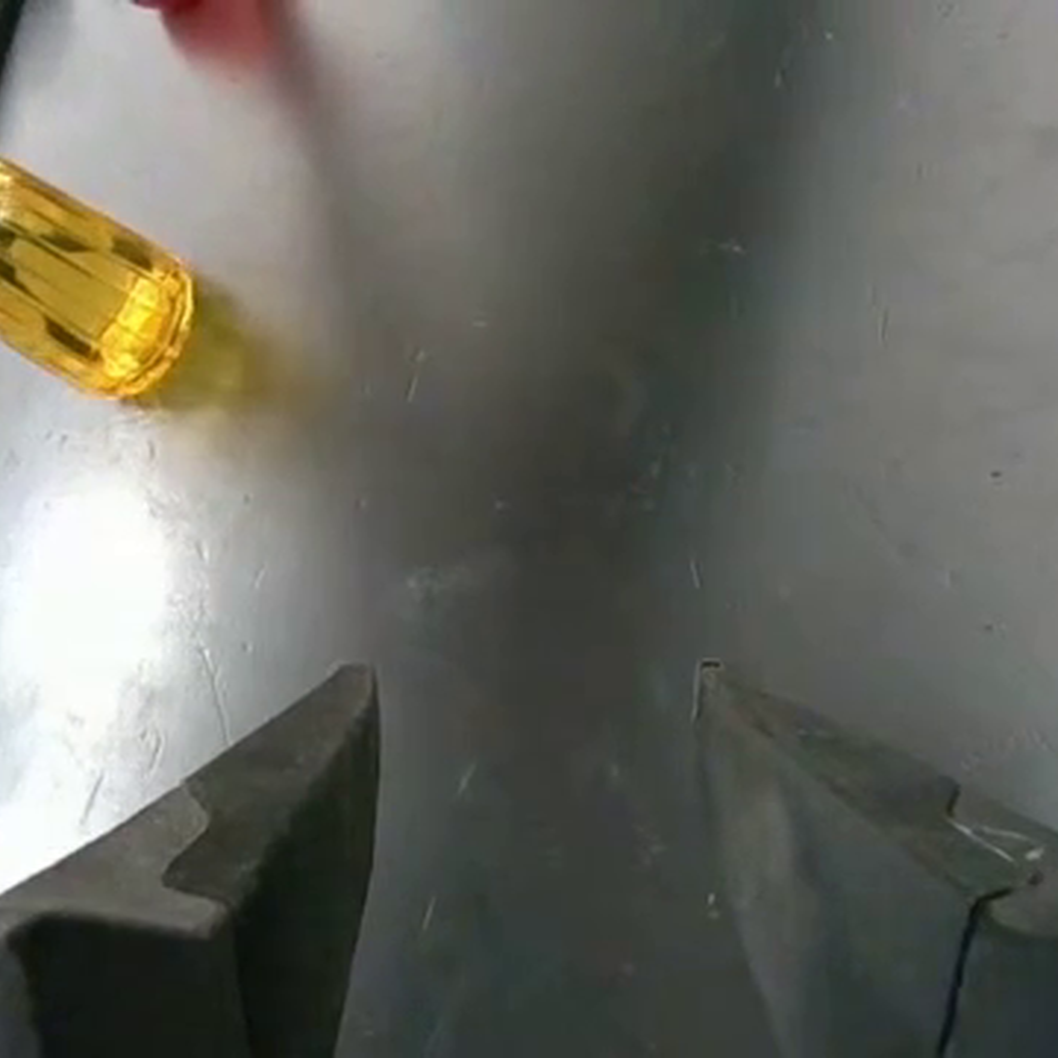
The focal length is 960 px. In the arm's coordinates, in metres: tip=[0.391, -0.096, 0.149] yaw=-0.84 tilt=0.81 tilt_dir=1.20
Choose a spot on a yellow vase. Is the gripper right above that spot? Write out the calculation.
Yellow vase: pixel (63, 280)
Spot straight below the gripper: (757, 801)
Error right in the picture: about -0.205 m
Error up in the picture: about 0.180 m
Picture right, in the arm's axes = (cos(yaw), sin(yaw)) = (cos(-0.84), sin(-0.84)) = (0.667, -0.745)
Picture up, in the arm's axes = (-sin(yaw), cos(yaw)) = (0.745, 0.667)
Move = error right * picture right + error up * picture up = -0.205 * (0.667, -0.745) + 0.180 * (0.745, 0.667) = (-0.003, 0.273) m
Target = tip + move = (0.391, -0.096) + (-0.003, 0.273) = (0.388, 0.177) m
Distance to move = sqrt((-0.003)^2 + 0.273^2) = 0.273 m
Lined up (within 0.02 m)? 0.273 >= 0.02, so no
